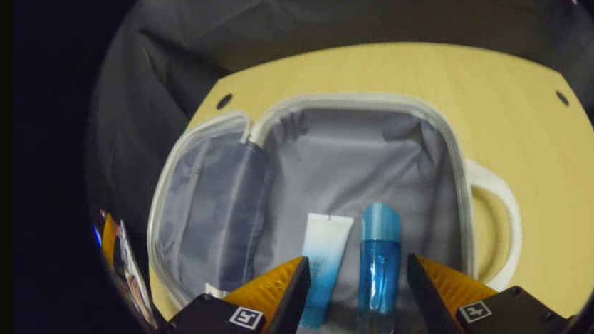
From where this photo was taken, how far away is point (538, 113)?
~8.1 in.
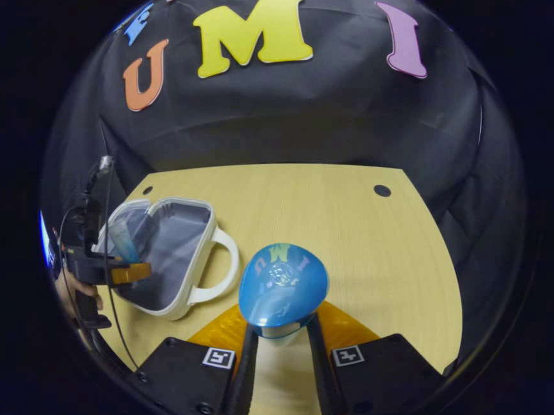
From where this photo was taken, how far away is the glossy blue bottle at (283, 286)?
~3.3 in.
